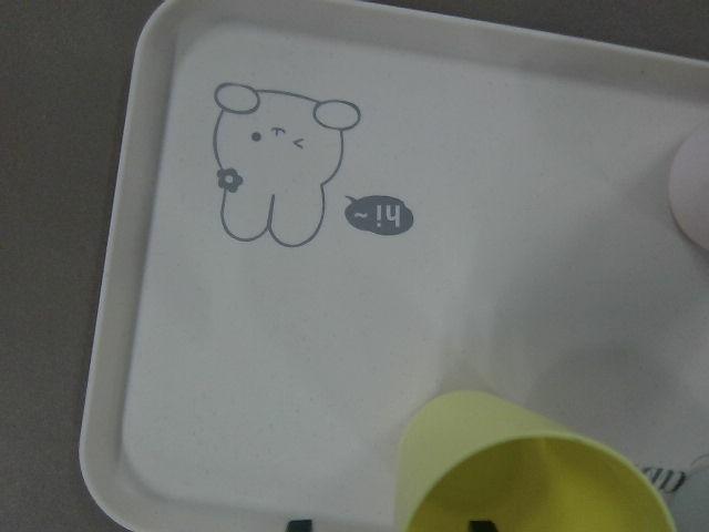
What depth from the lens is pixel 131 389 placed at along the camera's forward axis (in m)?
0.213

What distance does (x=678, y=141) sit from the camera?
0.214 m

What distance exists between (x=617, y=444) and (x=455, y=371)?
7.6 centimetres

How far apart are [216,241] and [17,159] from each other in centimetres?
8.9

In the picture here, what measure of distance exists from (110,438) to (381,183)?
15.3 centimetres

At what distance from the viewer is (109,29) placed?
21.1 cm

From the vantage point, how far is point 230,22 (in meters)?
0.208

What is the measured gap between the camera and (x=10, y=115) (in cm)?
21.1

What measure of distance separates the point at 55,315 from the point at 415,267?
15.1 centimetres

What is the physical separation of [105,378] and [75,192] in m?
0.077

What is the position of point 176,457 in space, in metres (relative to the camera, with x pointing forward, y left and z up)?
(0.214, 0.074, -0.078)

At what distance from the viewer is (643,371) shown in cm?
21.7

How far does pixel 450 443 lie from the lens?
0.530 ft

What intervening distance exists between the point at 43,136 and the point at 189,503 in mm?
163

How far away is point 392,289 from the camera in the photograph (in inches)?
8.45

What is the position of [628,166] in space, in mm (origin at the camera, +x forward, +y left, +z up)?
(214, -114, 42)

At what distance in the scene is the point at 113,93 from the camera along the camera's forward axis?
0.211m

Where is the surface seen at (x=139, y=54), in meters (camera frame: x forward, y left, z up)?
(0.199, 0.084, 0.083)
